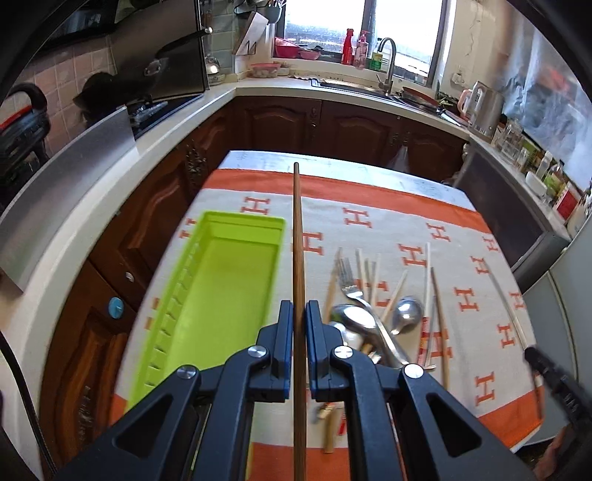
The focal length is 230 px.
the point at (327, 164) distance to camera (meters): 0.50
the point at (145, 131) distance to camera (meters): 0.38
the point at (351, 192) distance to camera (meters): 0.43
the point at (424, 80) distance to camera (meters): 1.00
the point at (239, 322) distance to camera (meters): 0.25
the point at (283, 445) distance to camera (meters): 0.16
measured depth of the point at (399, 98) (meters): 0.92
